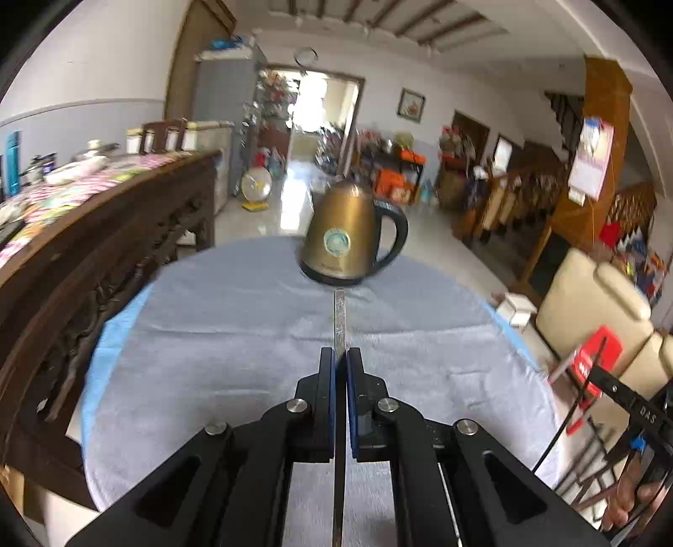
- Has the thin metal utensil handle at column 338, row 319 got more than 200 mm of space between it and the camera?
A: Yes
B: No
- B
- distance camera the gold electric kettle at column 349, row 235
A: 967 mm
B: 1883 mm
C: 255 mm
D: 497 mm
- D
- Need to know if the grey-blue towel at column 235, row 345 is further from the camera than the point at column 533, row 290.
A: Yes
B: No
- B
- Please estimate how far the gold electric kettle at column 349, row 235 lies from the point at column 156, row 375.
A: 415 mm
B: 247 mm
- A
